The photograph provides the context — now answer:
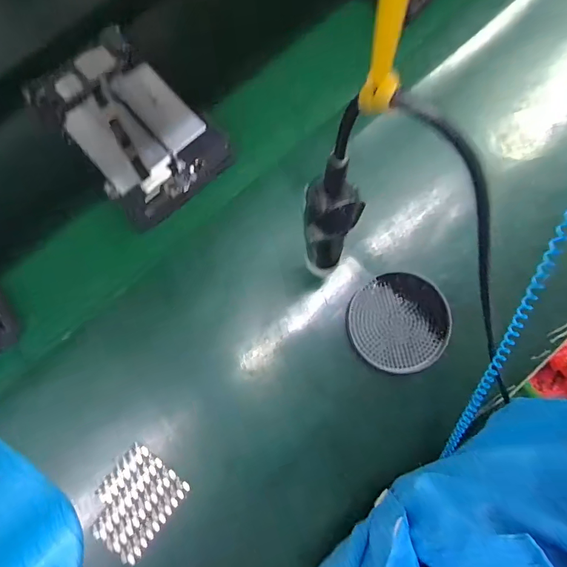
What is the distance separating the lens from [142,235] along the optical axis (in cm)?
46.5

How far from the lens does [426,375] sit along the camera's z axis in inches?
17.58

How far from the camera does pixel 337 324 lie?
44.3 cm

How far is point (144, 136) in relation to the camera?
46.3 cm

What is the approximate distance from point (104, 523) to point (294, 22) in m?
0.677

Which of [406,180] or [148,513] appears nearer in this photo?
[148,513]

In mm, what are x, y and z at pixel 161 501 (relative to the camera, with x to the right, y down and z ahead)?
(-132, 236, 414)

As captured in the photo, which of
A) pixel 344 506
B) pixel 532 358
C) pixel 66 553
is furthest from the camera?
pixel 532 358

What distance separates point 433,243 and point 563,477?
11.86 inches

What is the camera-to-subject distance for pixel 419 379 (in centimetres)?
44.5

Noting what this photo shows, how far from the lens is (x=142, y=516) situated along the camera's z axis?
0.411 metres

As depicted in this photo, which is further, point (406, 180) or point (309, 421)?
point (406, 180)

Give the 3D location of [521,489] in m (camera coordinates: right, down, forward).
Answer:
(0.141, 0.122, 0.225)

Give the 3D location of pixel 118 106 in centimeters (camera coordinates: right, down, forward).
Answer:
(-20.2, -21.6, 46.8)

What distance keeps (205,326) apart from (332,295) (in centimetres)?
16.3

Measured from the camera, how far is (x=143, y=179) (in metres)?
0.460

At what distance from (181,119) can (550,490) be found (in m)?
0.490

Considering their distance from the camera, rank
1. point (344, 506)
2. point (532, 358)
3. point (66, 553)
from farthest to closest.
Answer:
point (532, 358)
point (344, 506)
point (66, 553)

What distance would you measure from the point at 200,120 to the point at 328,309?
278 mm

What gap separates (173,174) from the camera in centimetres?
45.3

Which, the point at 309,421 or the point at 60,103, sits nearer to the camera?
the point at 309,421

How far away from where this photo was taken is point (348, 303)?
444mm

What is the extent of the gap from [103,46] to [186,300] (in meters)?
0.339
